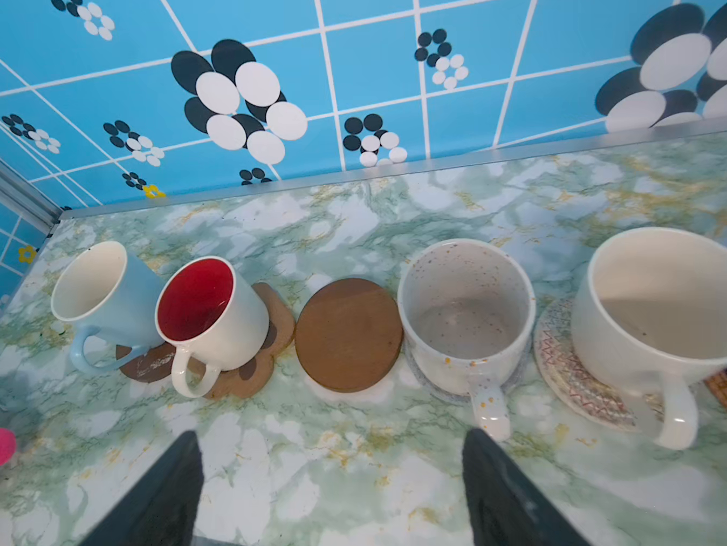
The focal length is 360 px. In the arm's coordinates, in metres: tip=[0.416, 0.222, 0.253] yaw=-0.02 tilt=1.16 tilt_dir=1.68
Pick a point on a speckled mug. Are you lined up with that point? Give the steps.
Speckled mug: pixel (450, 333)
Going straight down, the gripper lands at: (411, 522)
Gap right in the image ≈ 0.056 m
Gap up in the image ≈ 0.130 m
Image right, in the arm's axes = (cos(yaw), sin(yaw)) = (cos(-0.02), sin(-0.02)) = (1.000, -0.020)
Image up, in the arm's axes = (-sin(yaw), cos(yaw)) = (0.020, 1.000)
Move = gap right * image right + gap up * image up = 0.056 * (1.000, -0.020) + 0.130 * (0.020, 1.000) = (0.059, 0.129) m
New position = tip + move = (0.416, 0.222) + (0.059, 0.129) = (0.475, 0.351) m
Length of the move = sqrt(0.059^2 + 0.129^2) = 0.142 m
Lined up (within 0.02 m)? 0.142 >= 0.02, so no
